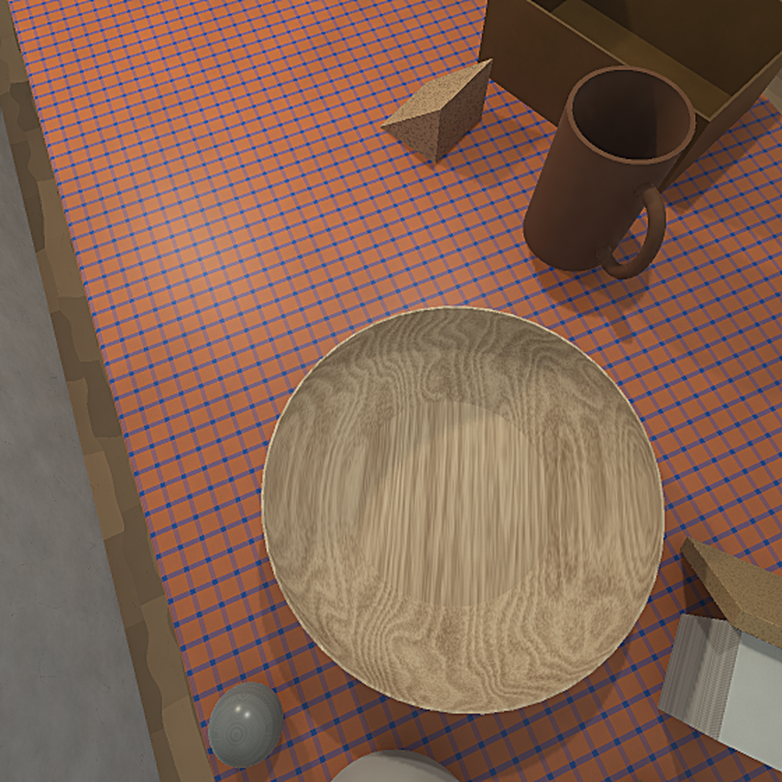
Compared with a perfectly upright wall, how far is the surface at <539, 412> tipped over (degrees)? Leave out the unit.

51

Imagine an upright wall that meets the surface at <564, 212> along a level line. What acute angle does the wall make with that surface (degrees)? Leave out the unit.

0

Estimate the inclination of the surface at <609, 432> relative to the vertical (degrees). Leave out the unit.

31

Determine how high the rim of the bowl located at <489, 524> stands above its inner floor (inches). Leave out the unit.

2.2

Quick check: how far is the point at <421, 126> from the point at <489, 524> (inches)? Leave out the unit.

12.0

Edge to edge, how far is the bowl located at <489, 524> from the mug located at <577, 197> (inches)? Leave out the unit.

2.9

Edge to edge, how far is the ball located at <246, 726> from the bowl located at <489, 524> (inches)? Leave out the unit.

2.0

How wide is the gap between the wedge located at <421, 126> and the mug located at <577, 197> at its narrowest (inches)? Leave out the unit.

3.4

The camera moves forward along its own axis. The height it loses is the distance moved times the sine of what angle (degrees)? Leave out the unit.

71

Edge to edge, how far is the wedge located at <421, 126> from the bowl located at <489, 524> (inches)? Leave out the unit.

6.6

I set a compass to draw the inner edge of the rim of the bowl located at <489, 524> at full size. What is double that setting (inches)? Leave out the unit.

8.5

